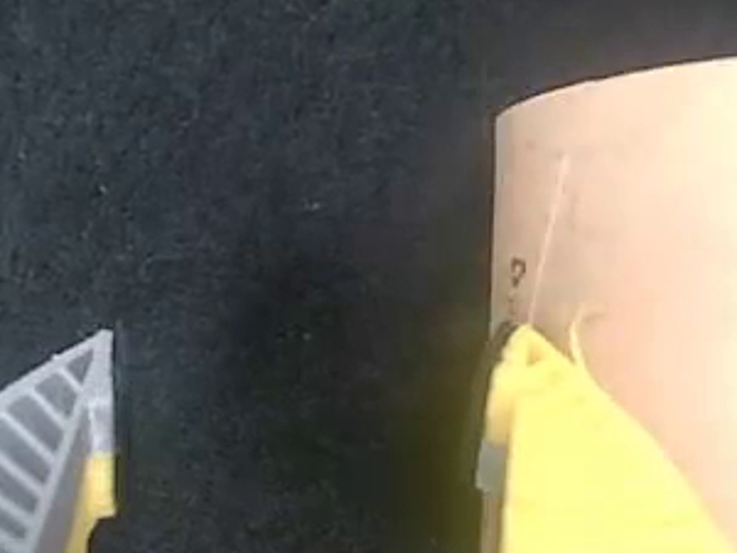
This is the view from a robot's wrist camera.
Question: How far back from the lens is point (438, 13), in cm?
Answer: 15cm

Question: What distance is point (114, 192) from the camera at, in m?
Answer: 0.15m

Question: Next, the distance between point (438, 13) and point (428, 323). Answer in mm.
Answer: 44mm

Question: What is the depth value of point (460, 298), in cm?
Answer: 16cm

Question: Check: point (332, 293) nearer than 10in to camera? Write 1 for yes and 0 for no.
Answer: 1

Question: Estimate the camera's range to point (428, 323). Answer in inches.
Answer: 6in

